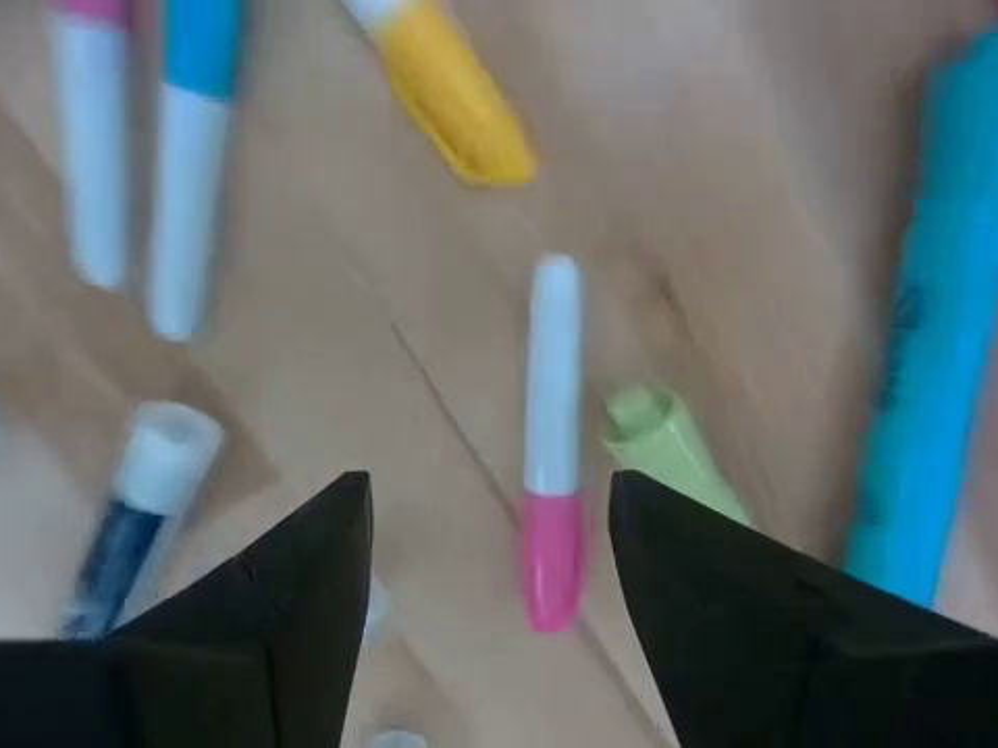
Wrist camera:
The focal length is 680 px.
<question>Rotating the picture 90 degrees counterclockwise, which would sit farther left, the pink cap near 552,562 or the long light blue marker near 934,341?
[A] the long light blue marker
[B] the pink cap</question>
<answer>[A] the long light blue marker</answer>
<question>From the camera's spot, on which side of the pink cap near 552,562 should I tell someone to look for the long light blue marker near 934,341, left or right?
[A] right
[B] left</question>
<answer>[A] right</answer>
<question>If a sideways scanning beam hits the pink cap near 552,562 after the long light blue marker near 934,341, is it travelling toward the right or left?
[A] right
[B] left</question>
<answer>[B] left</answer>
